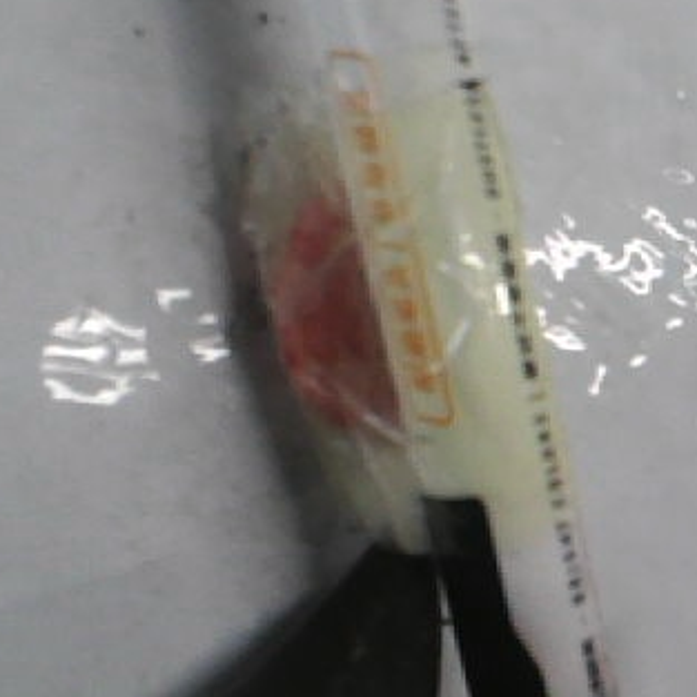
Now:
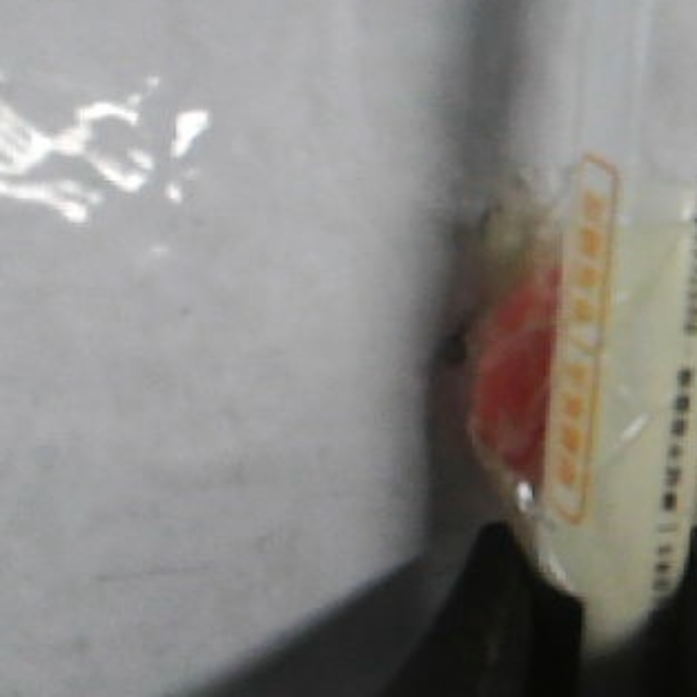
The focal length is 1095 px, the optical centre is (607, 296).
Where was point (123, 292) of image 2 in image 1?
hidden
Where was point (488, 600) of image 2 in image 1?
on the gripper
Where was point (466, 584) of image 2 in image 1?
on the gripper
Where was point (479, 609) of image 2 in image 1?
on the gripper
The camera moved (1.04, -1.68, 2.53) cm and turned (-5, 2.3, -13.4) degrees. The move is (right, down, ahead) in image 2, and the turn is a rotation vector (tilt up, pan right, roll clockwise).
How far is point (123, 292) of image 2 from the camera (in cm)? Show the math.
In image 1: hidden, so can't triangulate
Depth by eye ≈ 9.7 cm
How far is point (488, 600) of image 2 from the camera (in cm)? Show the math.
In image 1: it moves with the camera, so can't triangulate
Depth by eye ≈ 9.4 cm
